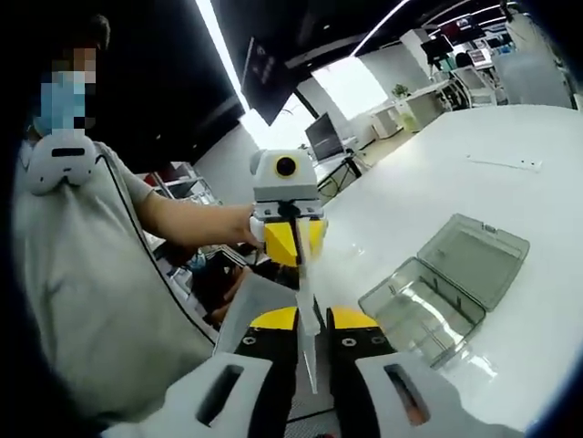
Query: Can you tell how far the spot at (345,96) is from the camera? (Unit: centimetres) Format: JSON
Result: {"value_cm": 401.4}
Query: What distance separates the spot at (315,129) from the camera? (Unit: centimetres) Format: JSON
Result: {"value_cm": 100.5}
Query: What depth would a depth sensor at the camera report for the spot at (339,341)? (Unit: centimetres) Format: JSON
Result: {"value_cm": 7.2}
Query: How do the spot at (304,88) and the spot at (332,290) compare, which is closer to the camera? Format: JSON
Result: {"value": "spot at (332,290)"}
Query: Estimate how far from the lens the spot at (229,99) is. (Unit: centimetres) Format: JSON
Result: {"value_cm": 315.1}
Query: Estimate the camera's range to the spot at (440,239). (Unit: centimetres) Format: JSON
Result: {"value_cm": 26.7}
